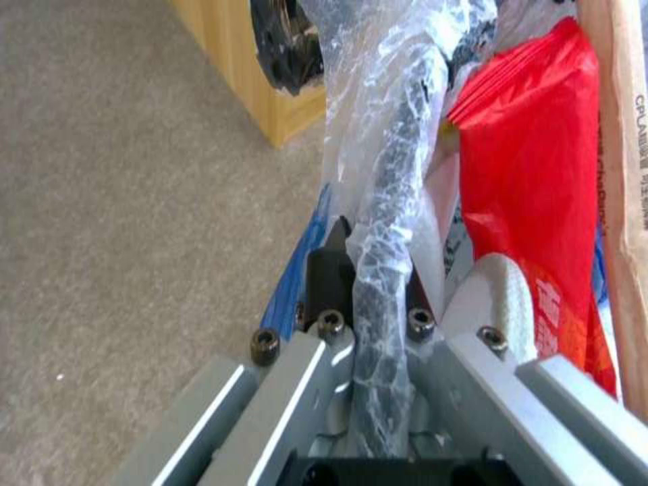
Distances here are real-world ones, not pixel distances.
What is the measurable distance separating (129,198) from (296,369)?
1.528 feet

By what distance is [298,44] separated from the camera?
209 mm

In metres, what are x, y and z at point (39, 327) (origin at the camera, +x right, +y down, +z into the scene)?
(-0.327, 0.070, 0.374)

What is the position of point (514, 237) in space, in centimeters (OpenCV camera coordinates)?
(9.6, -0.3, 16.4)

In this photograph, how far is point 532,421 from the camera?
6.6cm

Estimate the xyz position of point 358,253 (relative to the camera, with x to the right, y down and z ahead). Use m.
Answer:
(0.012, 0.002, 0.113)

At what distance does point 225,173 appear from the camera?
0.497 metres

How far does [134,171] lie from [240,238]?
177 mm

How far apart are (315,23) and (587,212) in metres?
0.150

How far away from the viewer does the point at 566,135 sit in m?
0.136

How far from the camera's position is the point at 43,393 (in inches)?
13.73

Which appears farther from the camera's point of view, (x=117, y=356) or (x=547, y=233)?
(x=117, y=356)

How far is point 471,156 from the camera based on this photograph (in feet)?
0.509

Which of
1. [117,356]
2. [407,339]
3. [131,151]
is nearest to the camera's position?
[407,339]

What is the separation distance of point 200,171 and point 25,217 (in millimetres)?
222

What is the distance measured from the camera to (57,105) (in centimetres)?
49.8

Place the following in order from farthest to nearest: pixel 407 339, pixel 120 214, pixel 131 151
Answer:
pixel 131 151 > pixel 120 214 > pixel 407 339

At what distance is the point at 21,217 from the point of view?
42.1 centimetres

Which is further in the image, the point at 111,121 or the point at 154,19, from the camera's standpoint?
the point at 154,19

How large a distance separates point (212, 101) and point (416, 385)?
0.544 m

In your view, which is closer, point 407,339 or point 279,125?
point 407,339

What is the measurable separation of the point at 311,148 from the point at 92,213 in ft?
1.049

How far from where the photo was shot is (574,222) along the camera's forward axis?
5.68 inches
